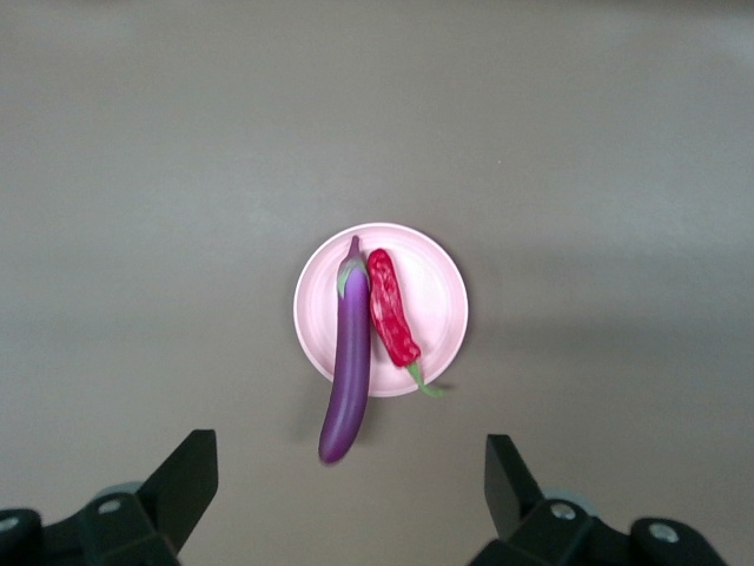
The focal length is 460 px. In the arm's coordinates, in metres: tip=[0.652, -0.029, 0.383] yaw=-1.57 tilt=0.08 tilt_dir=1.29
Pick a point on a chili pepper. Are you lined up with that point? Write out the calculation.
Chili pepper: pixel (385, 303)
Where the gripper would land: (395, 323)
Gap right in the picture: about -0.010 m
Gap up in the picture: about 0.023 m
Picture right, in the arm's axes = (cos(yaw), sin(yaw)) = (cos(-1.57), sin(-1.57)) = (0.001, -1.000)
Picture up, in the arm's axes = (-sin(yaw), cos(yaw)) = (1.000, 0.001)
Move = gap right * picture right + gap up * picture up = -0.010 * (0.001, -1.000) + 0.023 * (1.000, 0.001) = (0.023, 0.010) m
New position = tip + move = (0.652, -0.029) + (0.023, 0.010) = (0.675, -0.019) m
Length of the move = sqrt(0.023^2 + 0.010^2) = 0.025 m
Lined up (within 0.02 m)? 0.025 >= 0.02, so no
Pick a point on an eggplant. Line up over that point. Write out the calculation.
Eggplant: pixel (349, 394)
Where the gripper would land: (395, 323)
Gap right in the picture: about -0.049 m
Gap up in the picture: about -0.072 m
Picture right, in the arm's axes = (cos(yaw), sin(yaw)) = (cos(-1.57), sin(-1.57)) = (0.001, -1.000)
Picture up, in the arm's axes = (-sin(yaw), cos(yaw)) = (1.000, 0.001)
Move = gap right * picture right + gap up * picture up = -0.049 * (0.001, -1.000) + (-0.072) * (1.000, 0.001) = (-0.072, 0.049) m
New position = tip + move = (0.652, -0.029) + (-0.072, 0.049) = (0.580, 0.020) m
Length of the move = sqrt((-0.072)^2 + 0.049^2) = 0.087 m
Already lined up (within 0.02 m)? 0.087 >= 0.02, so no
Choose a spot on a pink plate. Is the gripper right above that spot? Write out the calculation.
Pink plate: pixel (436, 301)
Where the gripper would land: (395, 323)
Gap right in the picture: about 0.046 m
Gap up in the picture: about 0.022 m
Picture right, in the arm's axes = (cos(yaw), sin(yaw)) = (cos(-1.57), sin(-1.57)) = (0.001, -1.000)
Picture up, in the arm's axes = (-sin(yaw), cos(yaw)) = (1.000, 0.001)
Move = gap right * picture right + gap up * picture up = 0.046 * (0.001, -1.000) + 0.022 * (1.000, 0.001) = (0.022, -0.046) m
New position = tip + move = (0.652, -0.029) + (0.022, -0.046) = (0.674, -0.075) m
Length of the move = sqrt(0.022^2 + (-0.046)^2) = 0.051 m
Lined up (within 0.02 m)? 0.051 >= 0.02, so no
